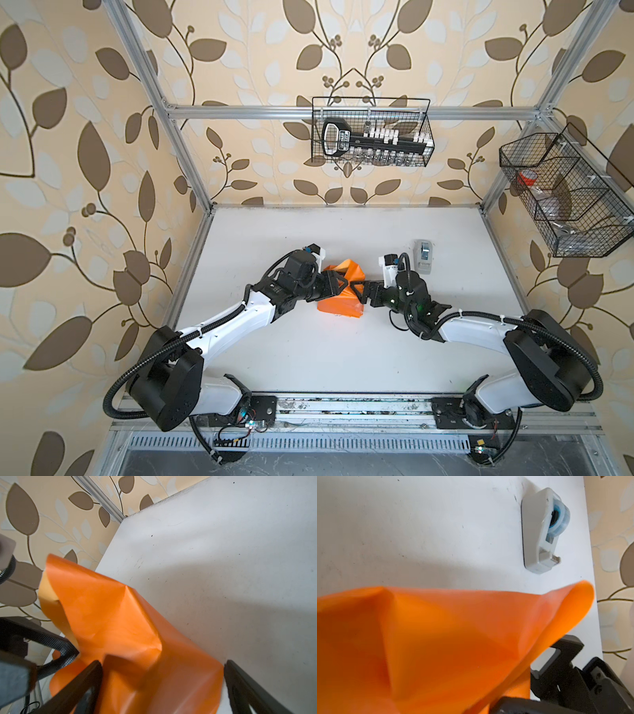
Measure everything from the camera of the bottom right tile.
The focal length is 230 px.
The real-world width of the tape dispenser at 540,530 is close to 6.8 centimetres.
